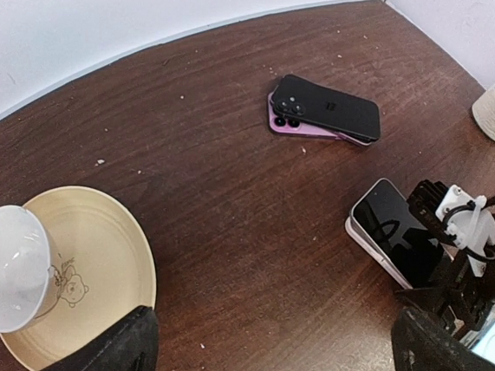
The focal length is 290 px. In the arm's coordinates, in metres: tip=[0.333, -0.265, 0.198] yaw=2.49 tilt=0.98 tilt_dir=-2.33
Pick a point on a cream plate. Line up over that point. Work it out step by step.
Cream plate: pixel (106, 271)
Where the gripper would land: (246, 333)
Error right in the picture ≈ -0.144 m
Error up in the picture ≈ 0.045 m
Picture right, in the arm's axes = (cos(yaw), sin(yaw)) = (cos(2.49), sin(2.49)) = (-0.795, 0.606)
Picture up, in the arm's axes = (-sin(yaw), cos(yaw)) = (-0.606, -0.795)
Move = error right × picture right + error up × picture up = -0.144 × (-0.795, 0.606) + 0.045 × (-0.606, -0.795) = (0.087, -0.123) m
Goal = tip + move = (0.333, -0.265) + (0.087, -0.123) = (0.420, -0.388) m
Distance to move = √(0.087² + (-0.123)²) = 0.151 m
Lined up already (within 0.02 m)? 0.151 ≥ 0.02, so no
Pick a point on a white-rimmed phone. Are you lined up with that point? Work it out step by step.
White-rimmed phone: pixel (381, 224)
Where the gripper would land: (246, 333)
Error right in the picture ≈ 0.142 m
Error up in the picture ≈ 0.111 m
Picture right, in the arm's axes = (cos(yaw), sin(yaw)) = (cos(2.49), sin(2.49)) = (-0.795, 0.606)
Picture up, in the arm's axes = (-sin(yaw), cos(yaw)) = (-0.606, -0.795)
Move = error right × picture right + error up × picture up = 0.142 × (-0.795, 0.606) + 0.111 × (-0.606, -0.795) = (-0.180, -0.002) m
Goal = tip + move = (0.333, -0.265) + (-0.180, -0.002) = (0.153, -0.267) m
Distance to move = √((-0.180)² + (-0.002)²) = 0.180 m
Lined up (within 0.02 m)? 0.180 ≥ 0.02, so no
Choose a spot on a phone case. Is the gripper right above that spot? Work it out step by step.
Phone case: pixel (301, 100)
Where the gripper would land: (246, 333)
Error right in the picture ≈ 0.056 m
Error up in the picture ≈ 0.276 m
Picture right, in the arm's axes = (cos(yaw), sin(yaw)) = (cos(2.49), sin(2.49)) = (-0.795, 0.606)
Picture up, in the arm's axes = (-sin(yaw), cos(yaw)) = (-0.606, -0.795)
Move = error right × picture right + error up × picture up = 0.056 × (-0.795, 0.606) + 0.276 × (-0.606, -0.795) = (-0.212, -0.185) m
Goal = tip + move = (0.333, -0.265) + (-0.212, -0.185) = (0.121, -0.450) m
Distance to move = √((-0.212)² + (-0.185)²) = 0.281 m
Lined up (within 0.02 m)? 0.281 ≥ 0.02, so no
